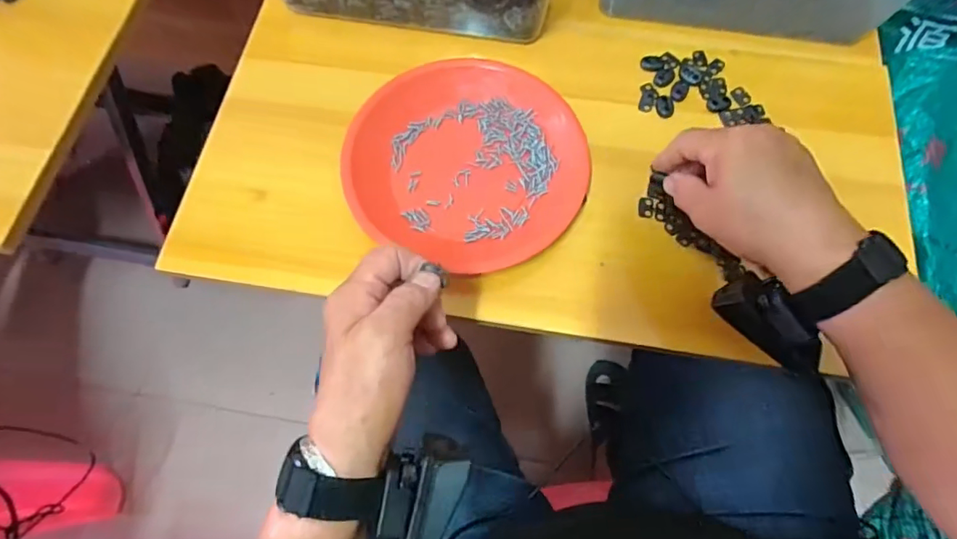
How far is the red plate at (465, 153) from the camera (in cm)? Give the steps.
Edge pixels: (340, 165), (591, 165)
Actual size ≈ 20.8 cm
Size in pixels = 591 − 340 = 251 px
Focal length ≈ 500 px
Distance from the camera = focal length × actual size ÷ size in pixels = 500 × 20.8 ÷ 251 = 41.4 cm
